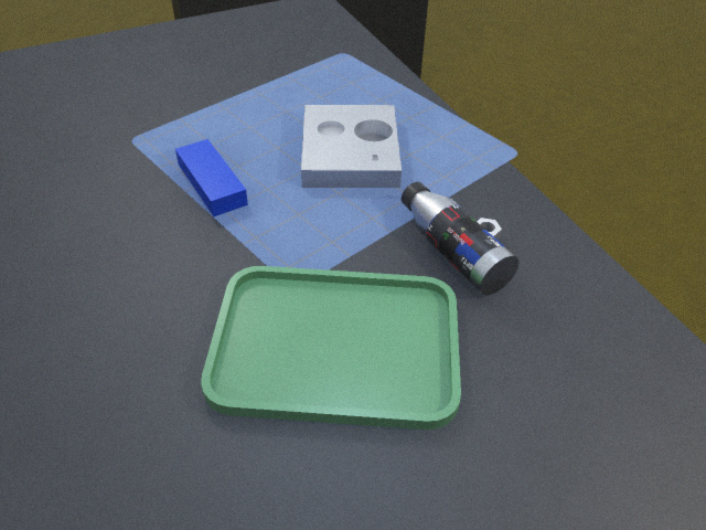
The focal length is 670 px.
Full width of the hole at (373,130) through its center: 4.6cm
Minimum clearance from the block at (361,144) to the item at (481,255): 3.9cm
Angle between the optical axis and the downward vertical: 45 degrees
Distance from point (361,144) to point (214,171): 17.1cm
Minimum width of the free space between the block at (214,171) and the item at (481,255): 16.7cm
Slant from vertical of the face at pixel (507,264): 0 degrees
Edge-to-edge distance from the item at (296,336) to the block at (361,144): 14.0cm
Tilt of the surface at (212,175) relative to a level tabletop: 0 degrees
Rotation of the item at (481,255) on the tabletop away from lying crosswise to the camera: 58 degrees
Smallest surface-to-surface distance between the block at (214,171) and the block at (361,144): 6.6cm
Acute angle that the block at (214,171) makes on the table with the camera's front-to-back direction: 32 degrees
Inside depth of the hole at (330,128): 0.6cm
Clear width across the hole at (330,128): 3.3cm
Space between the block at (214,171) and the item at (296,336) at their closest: 10.0cm
